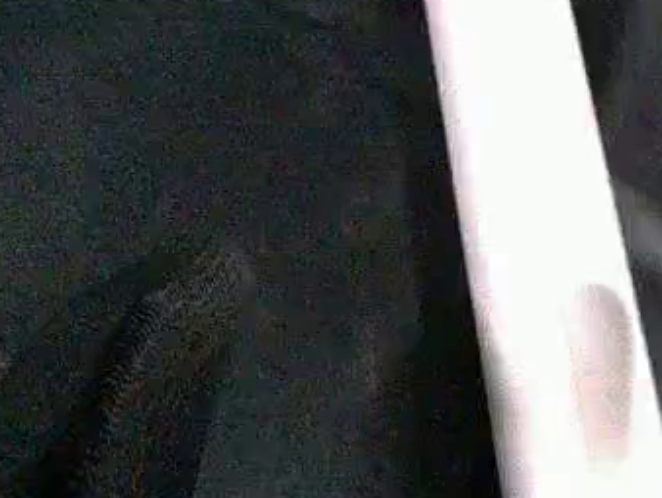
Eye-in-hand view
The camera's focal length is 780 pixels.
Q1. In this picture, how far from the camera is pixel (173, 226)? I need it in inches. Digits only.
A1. 6.8

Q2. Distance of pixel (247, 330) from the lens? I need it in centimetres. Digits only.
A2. 16.2

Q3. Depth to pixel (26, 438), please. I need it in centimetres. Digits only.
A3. 6.8

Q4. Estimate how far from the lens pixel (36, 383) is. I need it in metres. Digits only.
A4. 0.074

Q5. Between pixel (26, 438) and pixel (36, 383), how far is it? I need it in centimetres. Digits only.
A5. 0.7

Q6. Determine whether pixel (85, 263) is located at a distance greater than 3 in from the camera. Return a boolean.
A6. True

